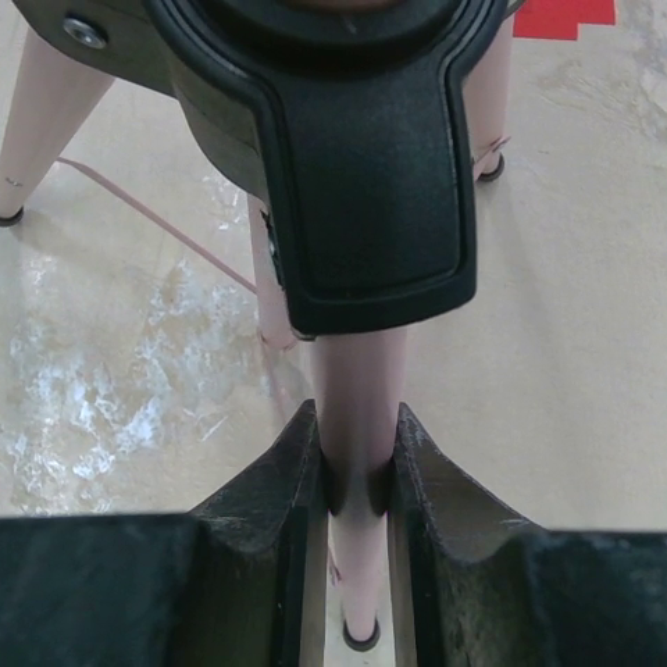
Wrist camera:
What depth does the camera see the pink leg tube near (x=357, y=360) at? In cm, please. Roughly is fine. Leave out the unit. 9
